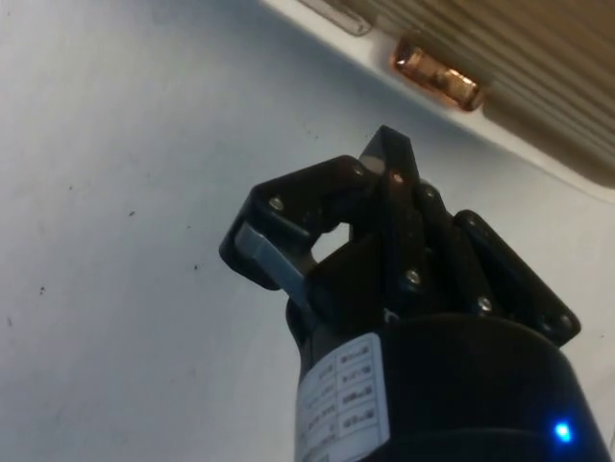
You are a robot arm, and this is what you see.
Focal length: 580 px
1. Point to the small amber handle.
column 436, row 76
